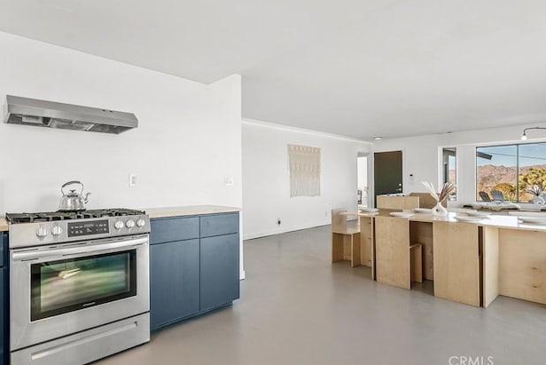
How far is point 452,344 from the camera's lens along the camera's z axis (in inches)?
89.0

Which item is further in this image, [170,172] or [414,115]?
[414,115]

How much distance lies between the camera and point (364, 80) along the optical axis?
380 cm

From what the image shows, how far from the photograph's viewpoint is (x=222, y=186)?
12.1 ft

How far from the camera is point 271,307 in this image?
9.72 feet

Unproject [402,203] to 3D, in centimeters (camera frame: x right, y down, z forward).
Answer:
(182, 30, 436)

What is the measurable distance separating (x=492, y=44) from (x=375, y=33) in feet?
3.79

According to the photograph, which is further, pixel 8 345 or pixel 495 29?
pixel 495 29

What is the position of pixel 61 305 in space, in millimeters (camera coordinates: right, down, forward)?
(-1346, 784, 2008)

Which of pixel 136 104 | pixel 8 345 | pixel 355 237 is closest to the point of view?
pixel 8 345

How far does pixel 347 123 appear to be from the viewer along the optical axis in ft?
22.3

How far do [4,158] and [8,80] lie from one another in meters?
0.59

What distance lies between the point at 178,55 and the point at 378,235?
2.87 metres

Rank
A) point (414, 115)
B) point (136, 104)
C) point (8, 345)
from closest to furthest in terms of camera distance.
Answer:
point (8, 345) < point (136, 104) < point (414, 115)

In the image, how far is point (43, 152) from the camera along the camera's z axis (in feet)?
8.16

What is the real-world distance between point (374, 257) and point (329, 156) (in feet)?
16.3

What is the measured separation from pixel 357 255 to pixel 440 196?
1.39 m

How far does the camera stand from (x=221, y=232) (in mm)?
2887

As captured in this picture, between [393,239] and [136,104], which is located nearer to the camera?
[136,104]

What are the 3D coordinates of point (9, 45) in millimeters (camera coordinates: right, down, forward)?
(-1982, -1026, 2356)

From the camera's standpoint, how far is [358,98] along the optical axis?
466cm

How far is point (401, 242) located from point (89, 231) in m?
3.04

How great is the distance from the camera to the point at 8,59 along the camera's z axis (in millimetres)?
2353
